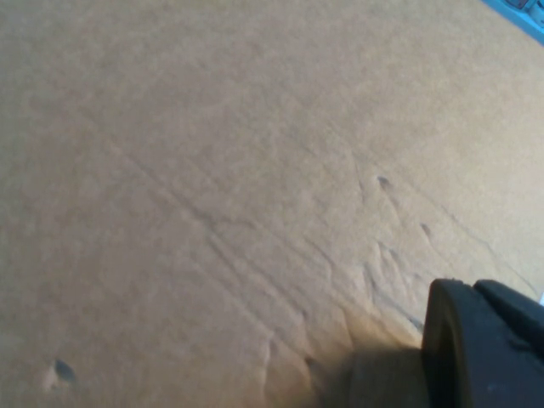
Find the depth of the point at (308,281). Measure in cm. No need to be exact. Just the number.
11

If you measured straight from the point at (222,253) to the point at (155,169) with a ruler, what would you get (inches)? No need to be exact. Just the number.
1

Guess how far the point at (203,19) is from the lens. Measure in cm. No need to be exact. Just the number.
15

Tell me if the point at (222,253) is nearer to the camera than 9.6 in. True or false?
True.

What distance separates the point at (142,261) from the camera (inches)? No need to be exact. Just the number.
4

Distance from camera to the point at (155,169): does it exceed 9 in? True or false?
False.

